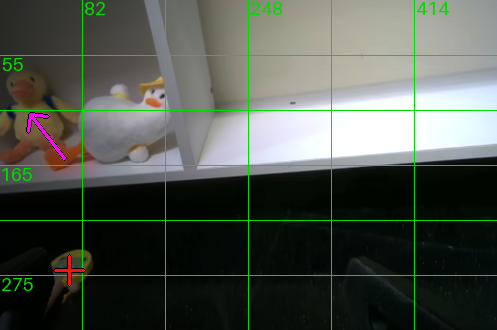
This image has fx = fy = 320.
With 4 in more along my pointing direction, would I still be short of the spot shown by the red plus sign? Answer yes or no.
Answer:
Yes.
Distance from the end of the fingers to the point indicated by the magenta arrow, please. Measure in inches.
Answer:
16.7 in.
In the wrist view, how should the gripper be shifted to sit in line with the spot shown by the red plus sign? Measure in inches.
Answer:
Left: 5.7 in, then down: 7.4 in.
